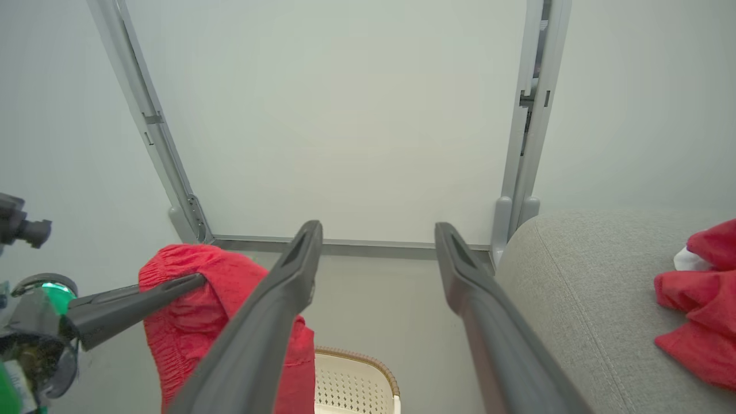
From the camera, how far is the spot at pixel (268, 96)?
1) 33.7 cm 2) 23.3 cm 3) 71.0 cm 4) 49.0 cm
3
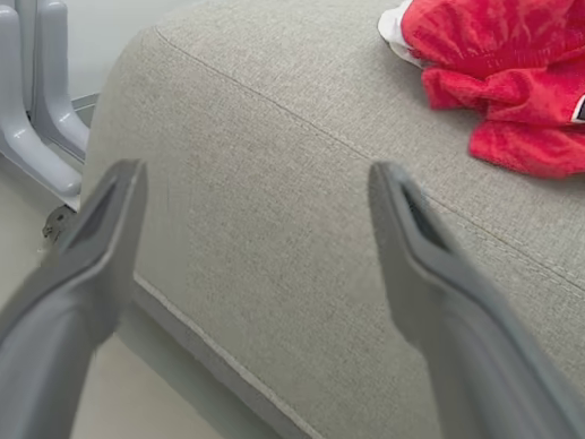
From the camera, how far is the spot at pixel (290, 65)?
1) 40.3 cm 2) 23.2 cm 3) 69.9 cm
1
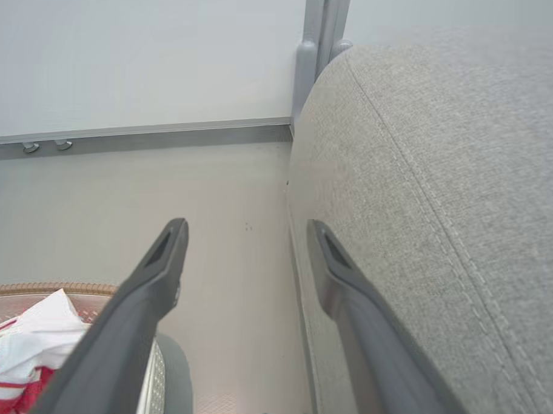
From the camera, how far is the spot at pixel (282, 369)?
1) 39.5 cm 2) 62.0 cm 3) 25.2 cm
1
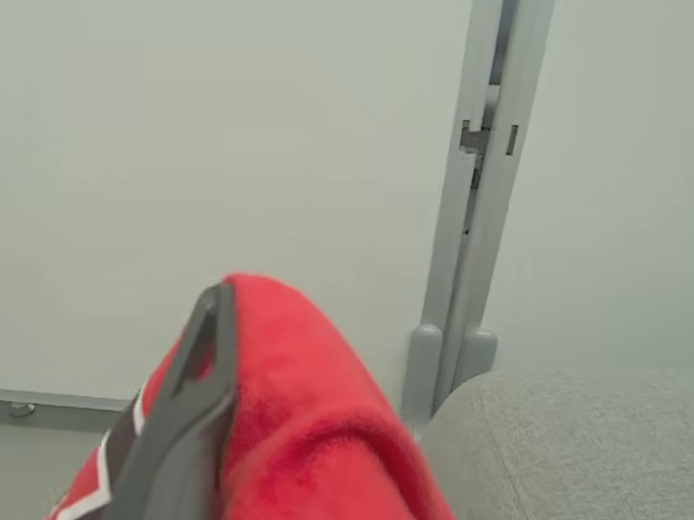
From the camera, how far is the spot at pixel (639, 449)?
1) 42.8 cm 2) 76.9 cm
1
